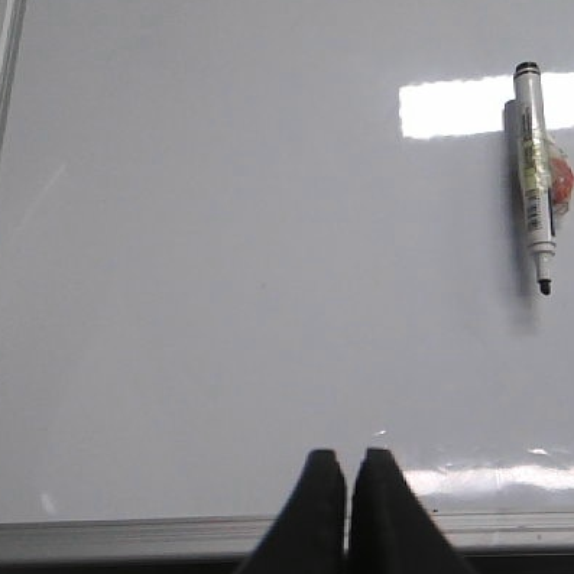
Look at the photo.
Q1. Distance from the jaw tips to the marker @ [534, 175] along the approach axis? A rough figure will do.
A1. 27 cm

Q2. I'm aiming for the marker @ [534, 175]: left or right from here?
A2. Right

